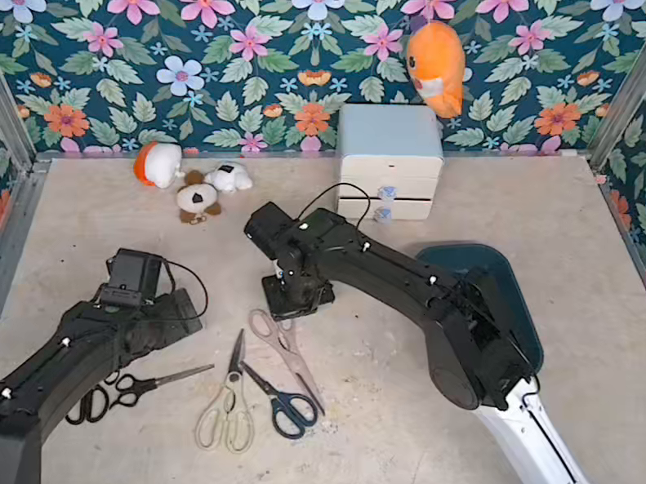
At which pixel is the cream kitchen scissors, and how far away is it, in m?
(229, 423), 0.878 m
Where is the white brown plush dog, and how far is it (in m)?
(197, 198), 1.113 m
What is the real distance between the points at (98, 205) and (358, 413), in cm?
61.8
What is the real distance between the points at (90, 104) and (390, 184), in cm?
59.9
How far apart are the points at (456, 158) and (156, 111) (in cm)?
62.1
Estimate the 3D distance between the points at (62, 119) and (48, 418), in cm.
81.6
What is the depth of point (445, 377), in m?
0.629
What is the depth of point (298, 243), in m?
0.749
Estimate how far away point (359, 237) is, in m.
0.734
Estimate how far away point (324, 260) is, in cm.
73.6
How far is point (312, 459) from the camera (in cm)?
85.5
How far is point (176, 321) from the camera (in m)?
0.830
